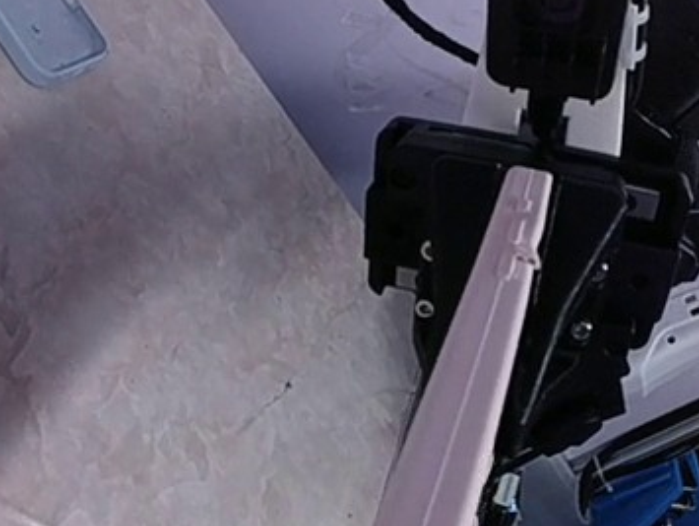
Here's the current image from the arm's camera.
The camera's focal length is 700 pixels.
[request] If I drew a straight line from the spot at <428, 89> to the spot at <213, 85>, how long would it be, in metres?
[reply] 0.219 m
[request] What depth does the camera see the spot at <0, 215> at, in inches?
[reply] 11.2 in.
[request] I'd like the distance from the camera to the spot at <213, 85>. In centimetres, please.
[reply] It's 50.6 cm away.
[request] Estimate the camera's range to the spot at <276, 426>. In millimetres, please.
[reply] It's roughly 375 mm from the lens.
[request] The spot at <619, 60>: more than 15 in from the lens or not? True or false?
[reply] false
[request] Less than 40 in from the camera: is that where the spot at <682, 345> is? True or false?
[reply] true
